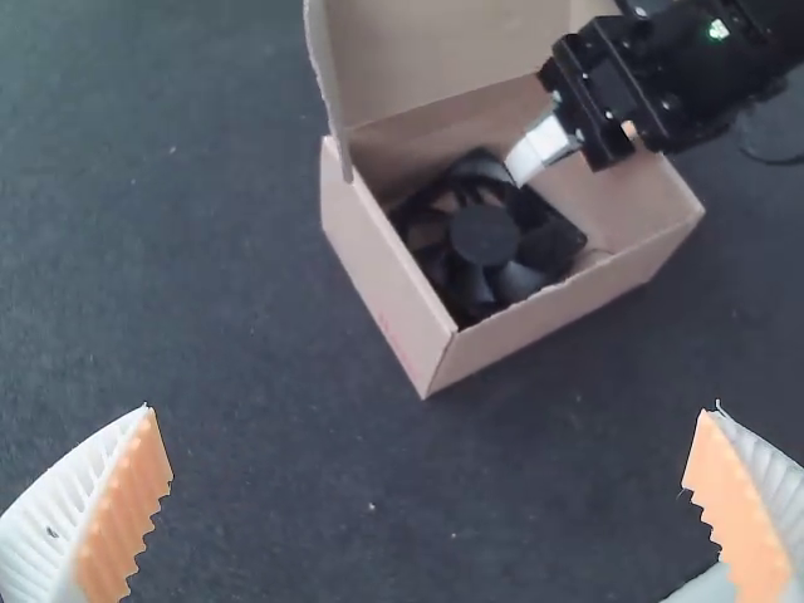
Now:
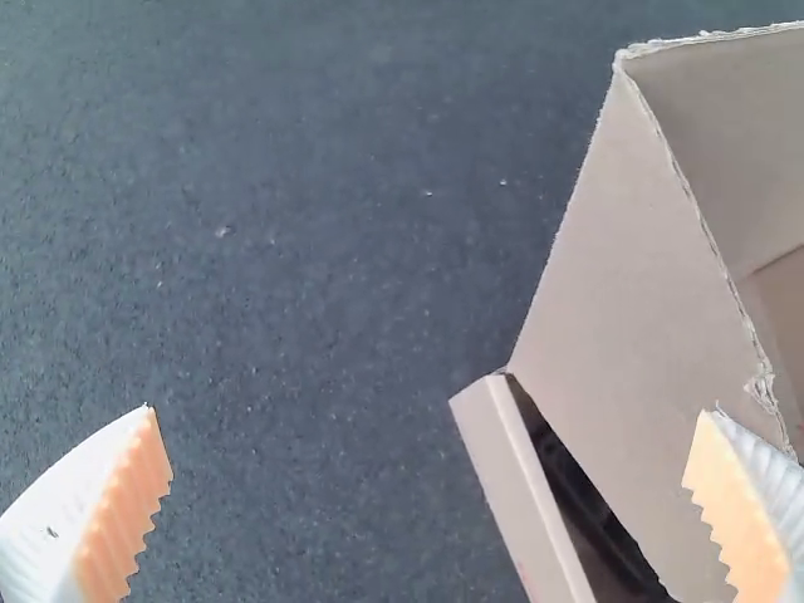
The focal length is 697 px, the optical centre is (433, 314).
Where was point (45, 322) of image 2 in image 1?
[51, 213]
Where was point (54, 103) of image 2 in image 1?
[57, 92]
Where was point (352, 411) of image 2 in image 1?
[258, 238]
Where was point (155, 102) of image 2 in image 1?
[126, 85]
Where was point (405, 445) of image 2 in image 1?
[294, 256]
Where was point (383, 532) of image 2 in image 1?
[282, 312]
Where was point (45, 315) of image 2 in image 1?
[51, 210]
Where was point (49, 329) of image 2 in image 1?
[54, 217]
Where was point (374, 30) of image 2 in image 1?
[266, 34]
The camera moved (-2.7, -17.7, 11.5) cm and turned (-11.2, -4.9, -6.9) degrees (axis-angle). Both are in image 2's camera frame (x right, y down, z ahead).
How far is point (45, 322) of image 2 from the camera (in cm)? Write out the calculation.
Same point in image 1: (51, 213)
Lens distortion: too large to triangulate
Depth ≈ 27.7 cm
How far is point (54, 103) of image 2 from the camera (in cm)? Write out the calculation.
Same point in image 1: (57, 92)
Lens distortion: too large to triangulate
Depth ≈ 30.2 cm
